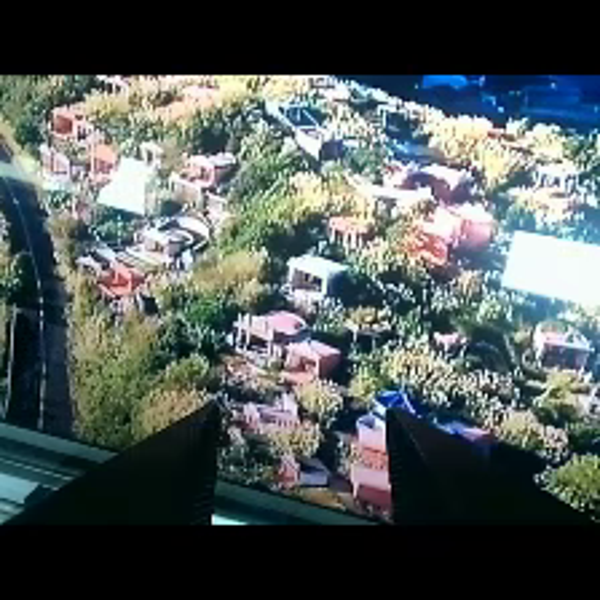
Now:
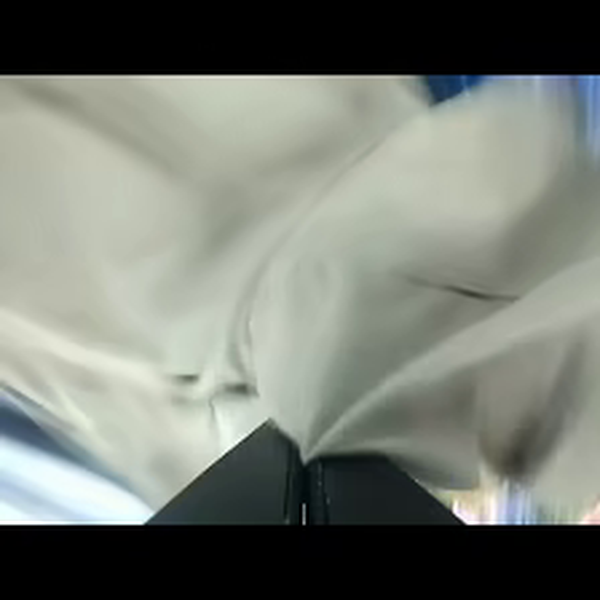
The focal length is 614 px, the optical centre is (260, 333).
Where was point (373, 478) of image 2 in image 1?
on the gripper
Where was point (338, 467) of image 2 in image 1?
on the gripper
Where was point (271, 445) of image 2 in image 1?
on the gripper
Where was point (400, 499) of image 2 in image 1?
on the gripper
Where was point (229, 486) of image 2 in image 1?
on the gripper
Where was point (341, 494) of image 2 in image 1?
on the gripper
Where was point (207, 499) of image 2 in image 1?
on the gripper
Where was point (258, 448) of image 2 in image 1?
on the gripper
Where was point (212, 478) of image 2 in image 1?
on the gripper
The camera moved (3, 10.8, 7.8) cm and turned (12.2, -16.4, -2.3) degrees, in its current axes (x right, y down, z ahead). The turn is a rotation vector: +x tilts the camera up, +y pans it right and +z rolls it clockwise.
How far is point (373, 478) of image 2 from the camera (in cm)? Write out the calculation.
In image 1: it moves with the camera, so can't triangulate
Depth by eye ≈ 11.8 cm
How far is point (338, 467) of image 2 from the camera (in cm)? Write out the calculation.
In image 1: it moves with the camera, so can't triangulate
Depth by eye ≈ 12.5 cm
